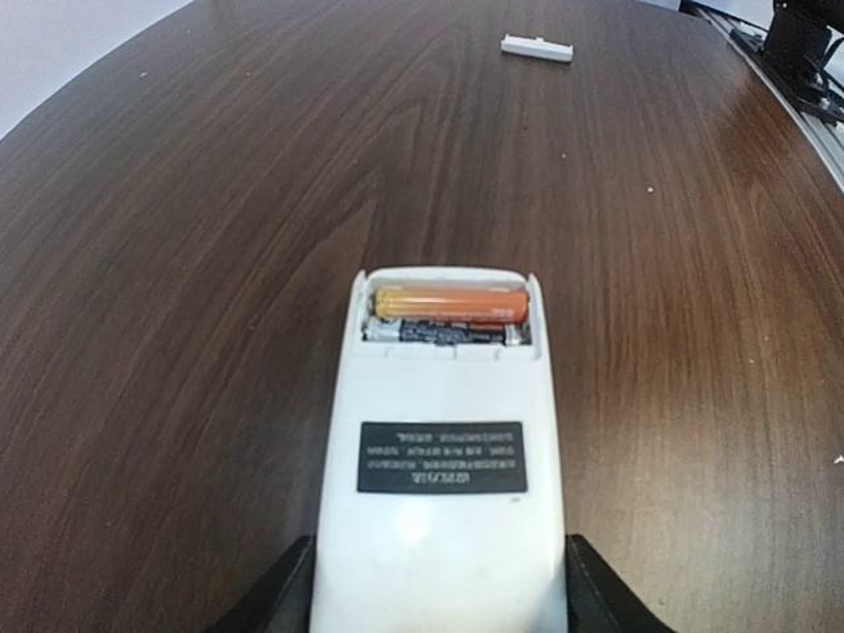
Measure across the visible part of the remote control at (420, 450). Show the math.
Physical size: about 5.2 cm
Edges: (327, 450), (558, 450)
Size in pixels = 558 - 327 = 231 px
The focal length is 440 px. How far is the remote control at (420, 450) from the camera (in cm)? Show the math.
Depth = focal length * physical size / size in pixels = 440 * 5.2 / 231 = 9.9 cm
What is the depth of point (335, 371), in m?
0.13
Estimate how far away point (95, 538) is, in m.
0.10
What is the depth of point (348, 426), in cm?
9.8
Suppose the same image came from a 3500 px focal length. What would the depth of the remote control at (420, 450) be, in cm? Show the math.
Depth = focal length * physical size / size in pixels = 3500 * 5.2 / 231 = 78.8 cm
